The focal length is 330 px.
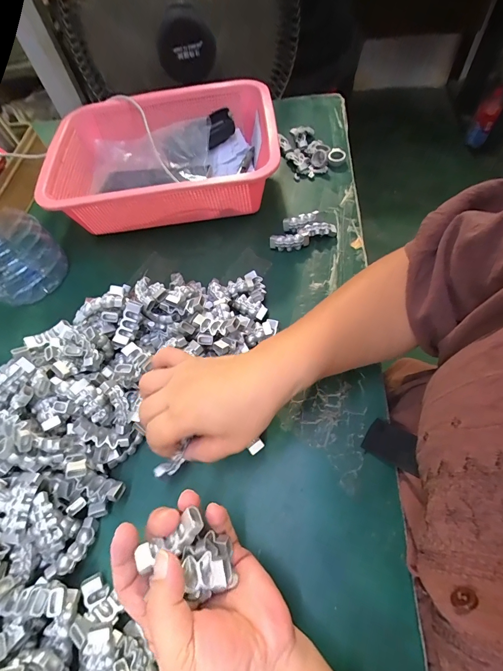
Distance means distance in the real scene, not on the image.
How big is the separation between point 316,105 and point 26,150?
1.568 feet

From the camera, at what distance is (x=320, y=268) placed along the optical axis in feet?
1.32

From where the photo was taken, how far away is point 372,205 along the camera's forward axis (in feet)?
4.60

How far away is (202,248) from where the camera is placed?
436 millimetres

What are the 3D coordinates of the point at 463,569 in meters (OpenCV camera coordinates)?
(0.114, 0.126, 0.178)

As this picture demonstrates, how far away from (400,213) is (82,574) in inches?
64.16

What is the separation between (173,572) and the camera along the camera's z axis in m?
0.19

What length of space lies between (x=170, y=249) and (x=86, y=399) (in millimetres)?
234

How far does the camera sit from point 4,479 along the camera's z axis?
272 millimetres

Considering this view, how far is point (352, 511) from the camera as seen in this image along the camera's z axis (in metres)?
0.28

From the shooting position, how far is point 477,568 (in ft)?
0.57

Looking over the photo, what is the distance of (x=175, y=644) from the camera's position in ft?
0.55

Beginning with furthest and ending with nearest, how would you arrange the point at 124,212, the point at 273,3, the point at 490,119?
the point at 490,119 → the point at 273,3 → the point at 124,212

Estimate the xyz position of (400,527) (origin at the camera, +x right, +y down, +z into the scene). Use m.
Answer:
(0.120, 0.155, 0.268)

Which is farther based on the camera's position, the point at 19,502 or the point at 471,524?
the point at 19,502

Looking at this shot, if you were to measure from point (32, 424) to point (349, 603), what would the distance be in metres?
0.29

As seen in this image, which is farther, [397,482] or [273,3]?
[273,3]

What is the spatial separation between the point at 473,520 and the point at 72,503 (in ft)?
0.98

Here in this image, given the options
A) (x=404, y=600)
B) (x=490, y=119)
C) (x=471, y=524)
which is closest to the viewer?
(x=471, y=524)

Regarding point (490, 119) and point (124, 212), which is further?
point (490, 119)

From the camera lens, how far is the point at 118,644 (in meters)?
0.23

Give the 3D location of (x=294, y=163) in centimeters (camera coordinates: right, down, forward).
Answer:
(6.4, -25.6, 49.3)

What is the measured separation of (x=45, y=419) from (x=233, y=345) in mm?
176
